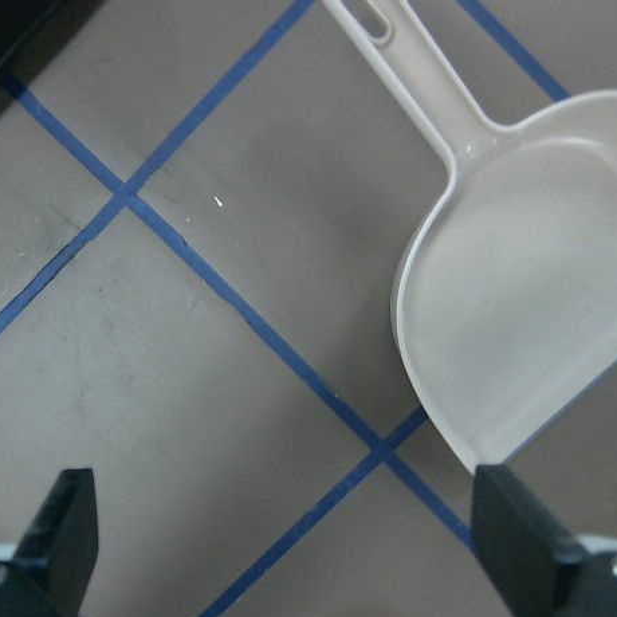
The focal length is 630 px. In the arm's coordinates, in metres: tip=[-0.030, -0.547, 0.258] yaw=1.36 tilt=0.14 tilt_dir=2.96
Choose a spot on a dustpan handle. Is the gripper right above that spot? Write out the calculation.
Dustpan handle: pixel (403, 52)
Where the gripper would land: (266, 354)
Offset right in the picture ≈ 0.070 m
Offset up in the picture ≈ 0.165 m
Picture right, in the arm's axes = (cos(yaw), sin(yaw)) = (cos(1.36), sin(1.36)) = (0.209, 0.978)
Picture up, in the arm's axes = (-sin(yaw), cos(yaw)) = (-0.978, 0.209)
Move = offset right × picture right + offset up × picture up = 0.070 × (0.209, 0.978) + 0.165 × (-0.978, 0.209) = (-0.147, 0.103) m
Target = tip + move = (-0.030, -0.547) + (-0.147, 0.103) = (-0.177, -0.444) m
Length of the move = √((-0.147)² + 0.103²) = 0.179 m
Lined up (within 0.02 m)? 0.179 ≥ 0.02, so no
